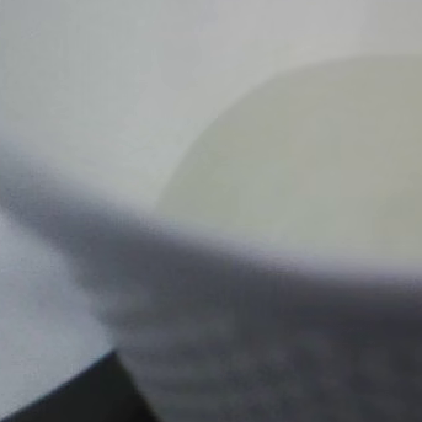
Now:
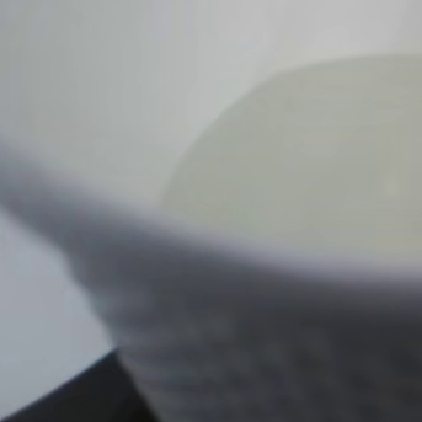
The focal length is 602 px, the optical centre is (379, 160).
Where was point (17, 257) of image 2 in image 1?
out of view
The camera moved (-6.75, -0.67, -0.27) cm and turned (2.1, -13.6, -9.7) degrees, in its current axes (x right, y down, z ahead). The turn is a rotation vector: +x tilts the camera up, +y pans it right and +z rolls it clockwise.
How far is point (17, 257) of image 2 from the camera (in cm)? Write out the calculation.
Match in image 1: out of view, so can't triangulate
Estimated depth ~ 33.0 cm
